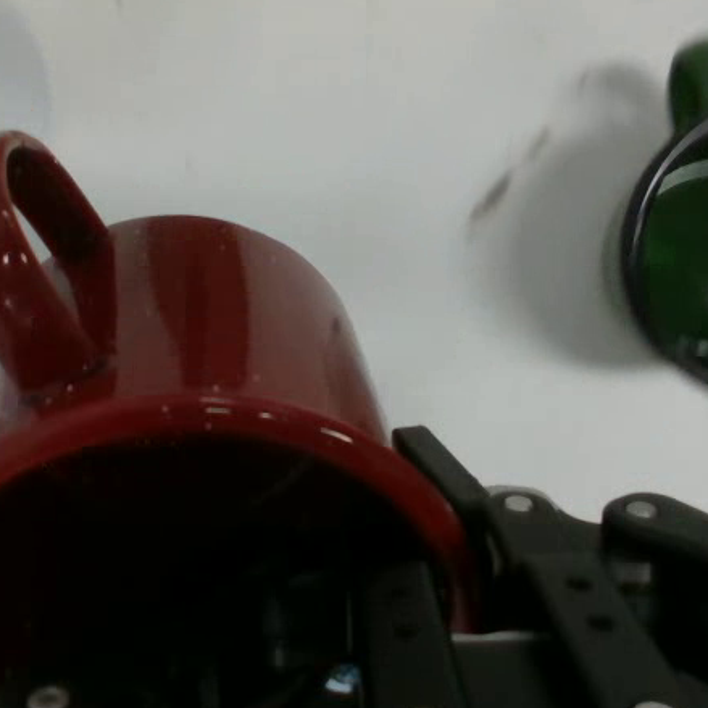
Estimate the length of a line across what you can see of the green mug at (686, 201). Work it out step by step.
Physical size ≈ 11.2 cm
Opposite edges: (686, 45), (686, 371)
Size in pixels = 371 - 45 = 326 px
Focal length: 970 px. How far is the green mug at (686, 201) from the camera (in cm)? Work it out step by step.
Distance from the camera = focal length × physical size / size in pixels = 970 × 11.2 / 326 = 33.3 cm
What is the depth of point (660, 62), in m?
0.348
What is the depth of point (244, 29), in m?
0.374
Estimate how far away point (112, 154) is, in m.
0.380
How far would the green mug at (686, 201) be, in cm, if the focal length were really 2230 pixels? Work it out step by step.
Distance from the camera = focal length × physical size / size in pixels = 2230 × 11.2 / 326 = 76.6 cm
